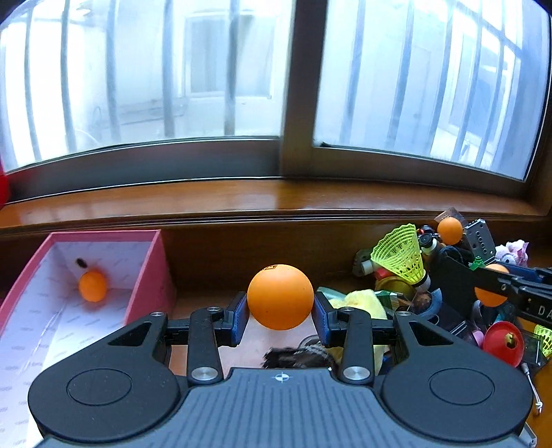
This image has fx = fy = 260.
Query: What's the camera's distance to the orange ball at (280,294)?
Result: 12.9 centimeters.
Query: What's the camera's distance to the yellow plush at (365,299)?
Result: 23.3 centimeters.
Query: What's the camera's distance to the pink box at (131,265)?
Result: 26.6 centimeters.
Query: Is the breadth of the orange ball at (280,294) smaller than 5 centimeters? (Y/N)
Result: Y.
